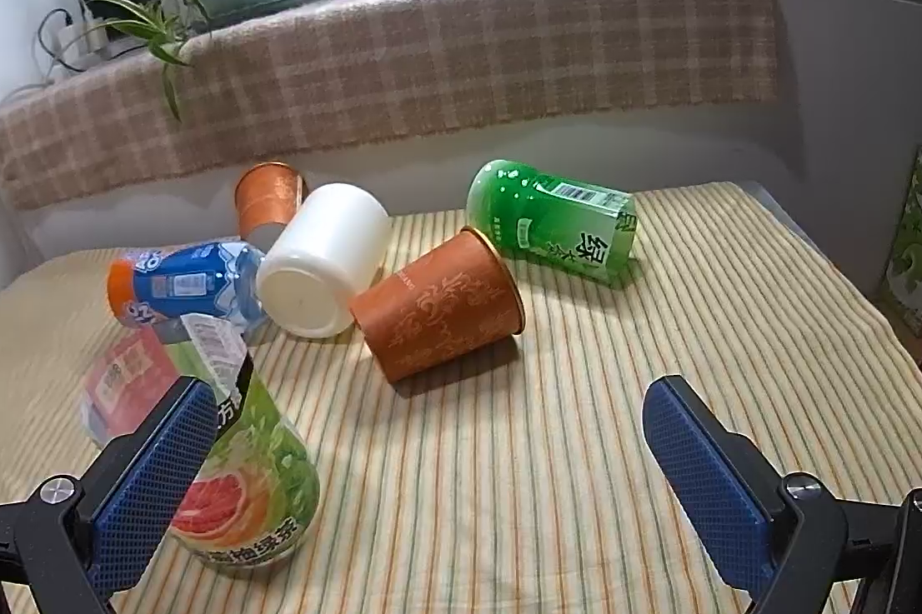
Which way, left or right, should the green bottle at (553,231) be dragged across the image to reach the grapefruit-label bottle at (243,477)?
A: right
B: left

B: left

Horizontally in the photo, is the path from the white cup to the green bottle at (553,231) to the right or to the left?
A: left
B: right

B: right

Is the green bottle at (553,231) too wide to fit between gripper fingers opened all the way to 8cm?
A: Yes
B: No

B: No

Which way does the green bottle at (553,231) need to move relative to the camera to reach the grapefruit-label bottle at (243,477), farther or closer?
A: farther
B: closer

B: closer

